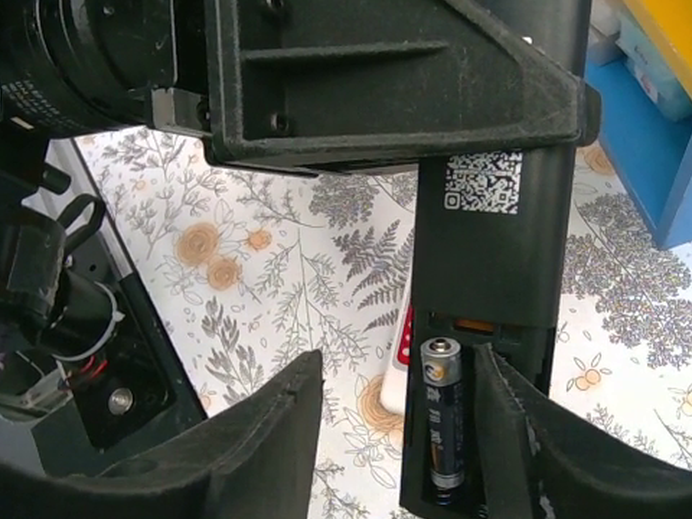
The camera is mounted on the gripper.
Q1. how long is the battery seen at (440,353) actually, not in the image
A1. 4.1 centimeters

